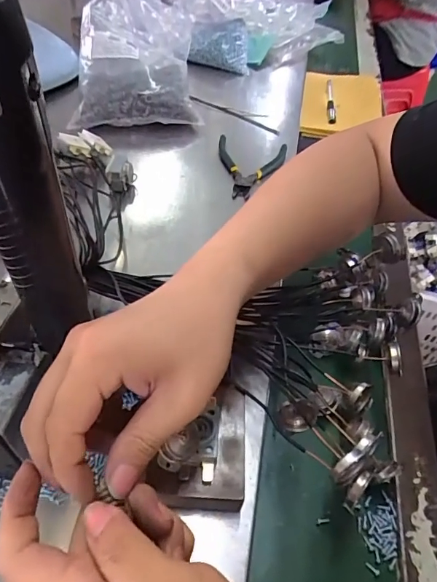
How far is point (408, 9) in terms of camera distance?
4.430 feet

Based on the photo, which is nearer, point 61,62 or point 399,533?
point 399,533

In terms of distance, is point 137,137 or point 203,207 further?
point 137,137

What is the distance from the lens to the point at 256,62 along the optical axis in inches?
31.02

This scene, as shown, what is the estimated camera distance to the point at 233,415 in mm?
311

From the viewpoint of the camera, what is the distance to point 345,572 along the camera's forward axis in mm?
296

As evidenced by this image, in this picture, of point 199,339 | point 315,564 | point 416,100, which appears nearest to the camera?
point 199,339

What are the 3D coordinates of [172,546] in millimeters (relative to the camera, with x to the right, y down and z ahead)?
(-23, 125, 215)

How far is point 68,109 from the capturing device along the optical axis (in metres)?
0.697

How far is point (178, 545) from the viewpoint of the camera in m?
0.216

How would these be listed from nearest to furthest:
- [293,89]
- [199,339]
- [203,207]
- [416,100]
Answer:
[199,339]
[203,207]
[293,89]
[416,100]

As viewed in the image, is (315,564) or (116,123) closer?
(315,564)

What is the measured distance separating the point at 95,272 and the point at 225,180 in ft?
0.793

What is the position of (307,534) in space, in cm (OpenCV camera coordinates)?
(6.3, 17.1, 30.8)

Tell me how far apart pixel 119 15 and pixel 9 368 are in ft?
1.962

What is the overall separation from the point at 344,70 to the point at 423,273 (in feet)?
1.779

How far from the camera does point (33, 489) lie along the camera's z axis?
213 millimetres

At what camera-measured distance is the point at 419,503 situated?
32.4 centimetres

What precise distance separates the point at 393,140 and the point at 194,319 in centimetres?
24.2

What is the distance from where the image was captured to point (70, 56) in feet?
2.325

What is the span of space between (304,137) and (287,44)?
0.290 metres

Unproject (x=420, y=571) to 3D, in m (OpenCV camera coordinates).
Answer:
(0.136, 0.189, 0.296)

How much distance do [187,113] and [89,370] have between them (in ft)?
1.602
